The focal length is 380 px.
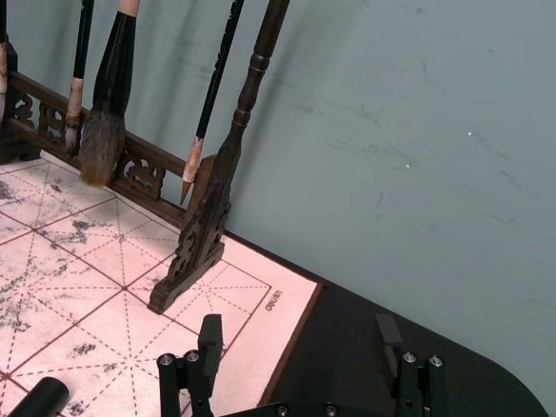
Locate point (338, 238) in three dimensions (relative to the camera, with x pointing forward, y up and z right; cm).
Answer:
(42.7, -3.4, 6.9)

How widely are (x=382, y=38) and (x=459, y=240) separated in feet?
0.710

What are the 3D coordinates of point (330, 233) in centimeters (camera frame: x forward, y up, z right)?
(42.7, -2.9, 6.0)

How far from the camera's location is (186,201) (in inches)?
14.69

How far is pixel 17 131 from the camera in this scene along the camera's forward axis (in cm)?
36.4

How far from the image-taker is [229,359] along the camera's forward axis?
289mm

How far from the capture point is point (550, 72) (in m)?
0.316

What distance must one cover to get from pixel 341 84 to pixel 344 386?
0.904 ft

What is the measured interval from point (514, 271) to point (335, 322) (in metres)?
0.193

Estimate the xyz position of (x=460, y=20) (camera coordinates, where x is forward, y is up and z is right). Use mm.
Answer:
(324, 165, 159)

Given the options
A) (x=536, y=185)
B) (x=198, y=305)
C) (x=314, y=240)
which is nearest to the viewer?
(x=198, y=305)

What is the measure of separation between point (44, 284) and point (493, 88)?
0.412m

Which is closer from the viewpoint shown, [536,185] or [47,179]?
[536,185]

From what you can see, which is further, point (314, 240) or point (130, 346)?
point (314, 240)

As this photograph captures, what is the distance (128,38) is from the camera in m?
0.271

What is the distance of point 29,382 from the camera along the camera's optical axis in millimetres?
226

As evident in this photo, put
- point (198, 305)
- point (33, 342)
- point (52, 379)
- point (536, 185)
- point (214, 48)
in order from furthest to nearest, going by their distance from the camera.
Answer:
point (214, 48) > point (536, 185) > point (198, 305) > point (33, 342) > point (52, 379)

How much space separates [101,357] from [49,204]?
19.0 centimetres

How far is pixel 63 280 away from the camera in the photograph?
0.975 feet

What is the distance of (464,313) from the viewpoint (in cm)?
41.3

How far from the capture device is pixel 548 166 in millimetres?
340

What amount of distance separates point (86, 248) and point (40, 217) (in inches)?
2.33

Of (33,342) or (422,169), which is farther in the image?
(422,169)
